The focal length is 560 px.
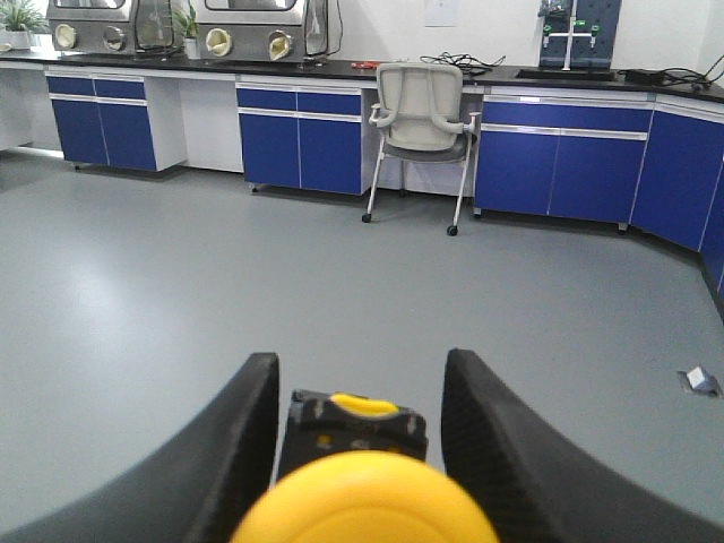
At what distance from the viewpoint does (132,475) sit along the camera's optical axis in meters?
0.07

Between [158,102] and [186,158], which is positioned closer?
[158,102]

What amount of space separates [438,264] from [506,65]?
4.930ft

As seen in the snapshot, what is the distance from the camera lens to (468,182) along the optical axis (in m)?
3.23

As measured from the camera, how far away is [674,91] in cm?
255.1

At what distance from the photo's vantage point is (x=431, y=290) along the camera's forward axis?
239.3cm

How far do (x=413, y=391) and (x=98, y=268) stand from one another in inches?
67.18

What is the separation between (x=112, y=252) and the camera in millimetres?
2764

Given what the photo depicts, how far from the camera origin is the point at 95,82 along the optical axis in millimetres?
3662

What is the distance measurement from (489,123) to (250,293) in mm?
1527

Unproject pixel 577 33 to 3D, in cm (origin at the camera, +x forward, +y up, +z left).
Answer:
(322.2, 125.5, -123.5)

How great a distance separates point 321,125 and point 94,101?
63.45 inches

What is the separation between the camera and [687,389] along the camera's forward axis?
5.489 feet

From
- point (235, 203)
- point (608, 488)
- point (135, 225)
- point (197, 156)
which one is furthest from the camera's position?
point (197, 156)

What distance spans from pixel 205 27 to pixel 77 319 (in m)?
2.04

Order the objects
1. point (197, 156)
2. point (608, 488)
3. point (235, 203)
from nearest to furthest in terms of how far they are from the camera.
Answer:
point (608, 488) → point (235, 203) → point (197, 156)

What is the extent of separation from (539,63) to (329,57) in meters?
1.33

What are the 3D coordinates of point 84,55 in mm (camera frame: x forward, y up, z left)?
(3791, 1323, 1858)

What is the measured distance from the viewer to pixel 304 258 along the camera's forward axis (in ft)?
8.85

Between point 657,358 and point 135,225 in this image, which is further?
point 135,225

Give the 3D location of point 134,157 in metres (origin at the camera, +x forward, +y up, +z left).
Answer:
(3.809, 0.643, 1.535)

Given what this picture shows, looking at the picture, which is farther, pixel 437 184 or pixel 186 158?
pixel 186 158

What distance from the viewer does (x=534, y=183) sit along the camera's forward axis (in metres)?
2.99
